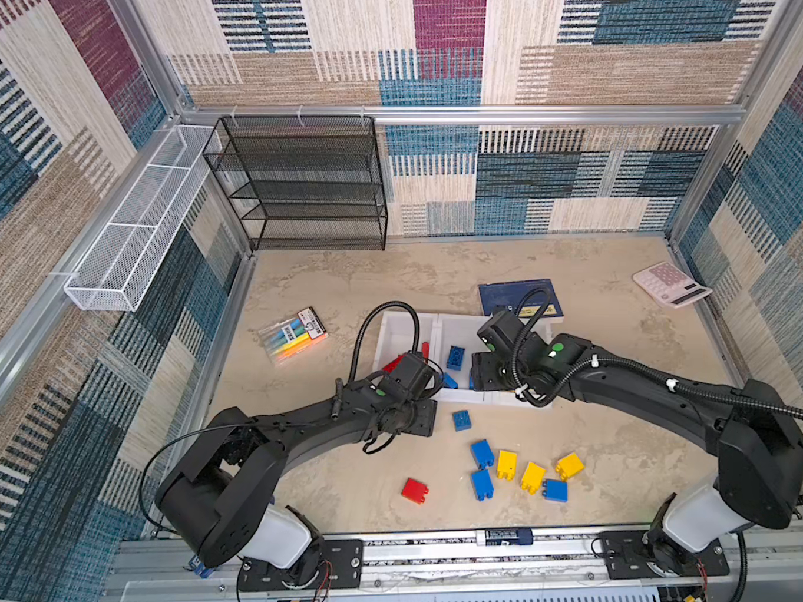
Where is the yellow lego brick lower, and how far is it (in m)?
(533, 476), 0.816 m
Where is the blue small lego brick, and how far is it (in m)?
(462, 419), 0.890 m
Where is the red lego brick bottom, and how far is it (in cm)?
(412, 488), 81.9 cm
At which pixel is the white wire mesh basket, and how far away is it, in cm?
(113, 270), 71.8 cm
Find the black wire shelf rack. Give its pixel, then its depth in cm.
(289, 181), 111.2 cm
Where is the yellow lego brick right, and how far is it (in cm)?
(570, 466), 82.7 cm
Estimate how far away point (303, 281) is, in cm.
115.3
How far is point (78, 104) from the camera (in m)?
0.699
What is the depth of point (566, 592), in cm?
73.0
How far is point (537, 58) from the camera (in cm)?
89.0
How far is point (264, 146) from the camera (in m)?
1.032
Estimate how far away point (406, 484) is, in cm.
82.0
